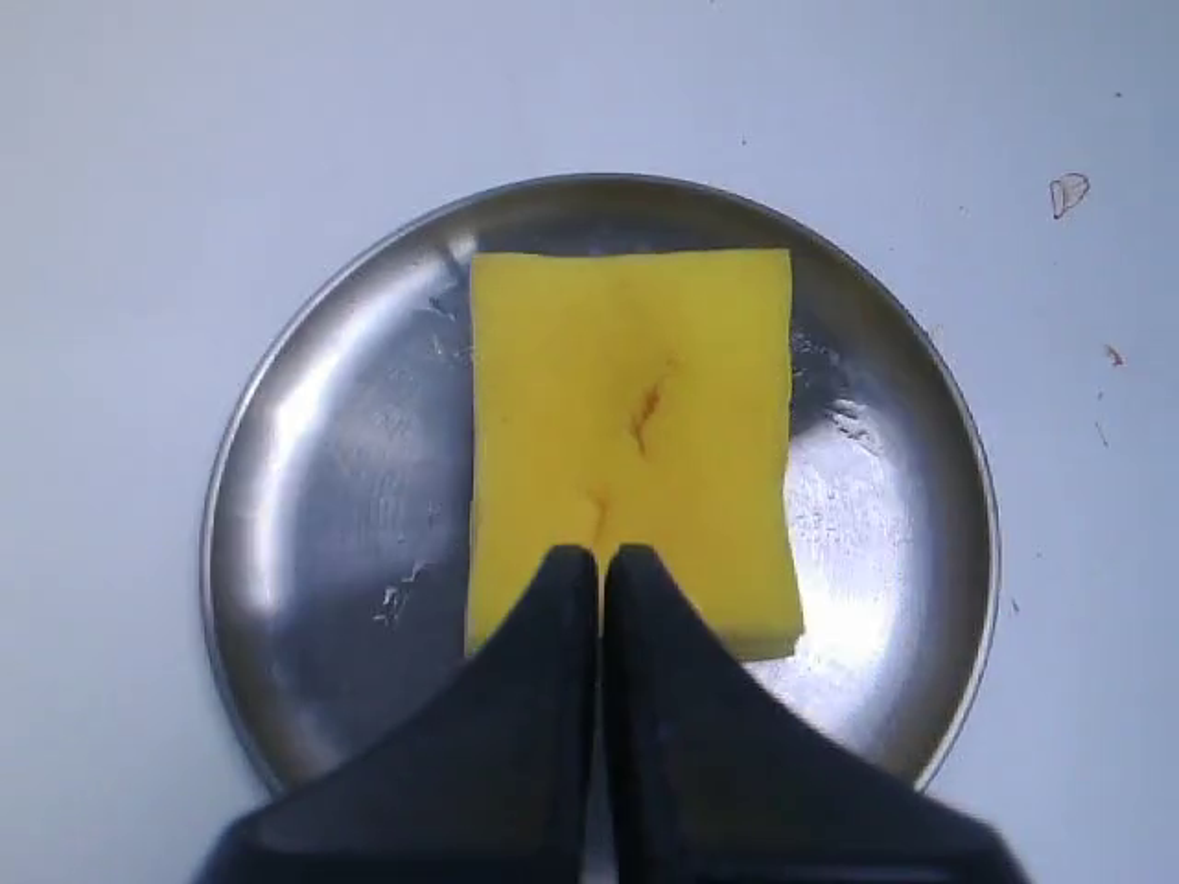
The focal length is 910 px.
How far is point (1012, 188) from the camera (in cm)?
35.2
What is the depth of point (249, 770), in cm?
29.3
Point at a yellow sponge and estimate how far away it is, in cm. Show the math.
Pixel: (630, 444)
Edge pixels: (474, 449), (787, 455)
Size in pixels = sqrt((787 - 474)^2 + (455 - 449)^2) = 313 px
Real size: about 8.9 cm
Depth = focal length * real size / size in pixels = 910 * 8.9 / 313 = 25.9 cm
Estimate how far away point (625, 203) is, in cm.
34.5
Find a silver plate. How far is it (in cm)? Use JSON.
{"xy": [315, 518], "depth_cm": 32.0}
